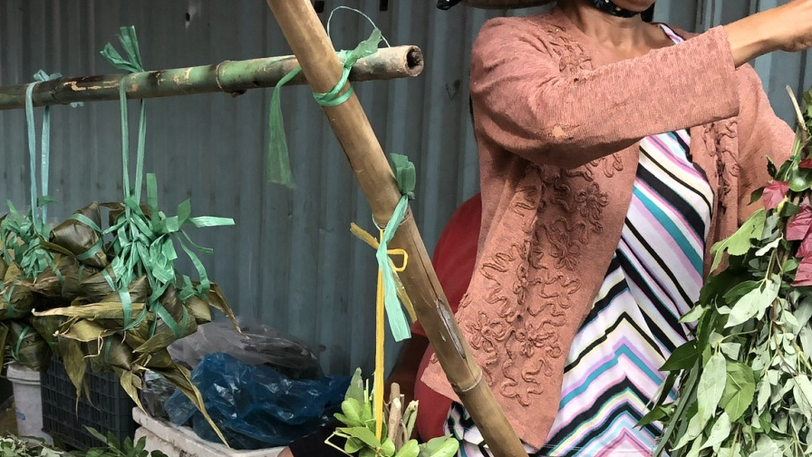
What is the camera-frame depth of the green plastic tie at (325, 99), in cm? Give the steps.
Opposite edges: (374, 20), (268, 182)
True size across the view: about 19.8 cm
Size in the image = sqrt((374 - 268)^2 + (182 - 20)^2) = 194 px
Focal length: about 1290 px
Distance = focal length * true size / size in the image = 1290 * 19.8 / 194 = 131.7 cm
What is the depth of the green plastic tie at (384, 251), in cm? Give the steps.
Opposite edges: (400, 153), (393, 336)
True size across the view: about 19.5 cm
Size in the image = sqrt((400 - 393)^2 + (336 - 153)^2) = 183 px
Distance = focal length * true size / size in the image = 1290 * 19.5 / 183 = 137.5 cm
